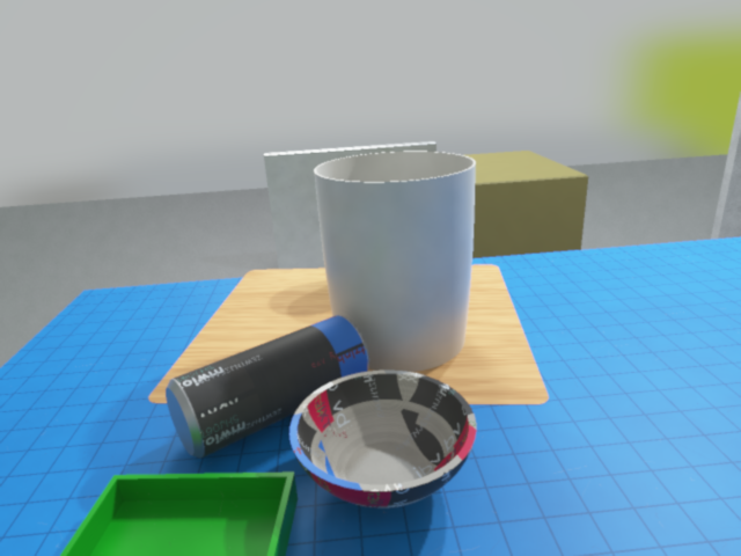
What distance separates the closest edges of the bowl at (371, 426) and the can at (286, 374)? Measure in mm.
23
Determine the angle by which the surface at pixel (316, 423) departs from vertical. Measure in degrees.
30
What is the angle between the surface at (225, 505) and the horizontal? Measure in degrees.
2
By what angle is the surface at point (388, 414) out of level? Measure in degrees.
48
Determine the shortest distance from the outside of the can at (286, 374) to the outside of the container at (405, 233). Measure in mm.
7
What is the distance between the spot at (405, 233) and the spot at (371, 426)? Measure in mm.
131
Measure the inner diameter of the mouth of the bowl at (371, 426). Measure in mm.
96
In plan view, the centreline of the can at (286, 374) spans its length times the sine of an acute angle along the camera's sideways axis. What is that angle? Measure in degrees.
53
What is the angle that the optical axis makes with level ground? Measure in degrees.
22
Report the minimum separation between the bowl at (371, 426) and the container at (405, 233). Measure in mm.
55
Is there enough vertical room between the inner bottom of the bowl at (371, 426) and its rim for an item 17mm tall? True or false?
True.
